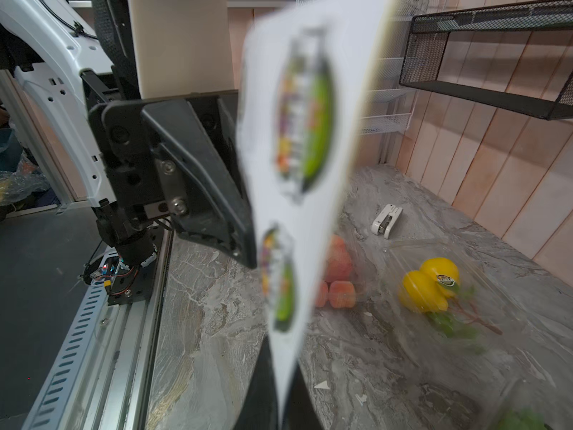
What is the depth value of the spot at pixel (523, 86)?
Answer: 0.491m.
How far from the camera would you say the spot at pixel (350, 389) is?
Answer: 0.319m.
Where along the depth axis is the spot at pixel (68, 149), counting from the camera?
Answer: 0.341m.
Report the point-to-point distance between the spot at pixel (493, 390) and the spot at pixel (350, 389).
Answer: 0.181m.
Which is nearest the camera out of the spot at pixel (396, 365) and the spot at pixel (547, 60)?
Answer: The spot at pixel (396, 365).
Camera-to-spot at pixel (13, 41) range?
Answer: 0.279m.
Find the depth of the spot at pixel (493, 390).
Answer: 0.320m.
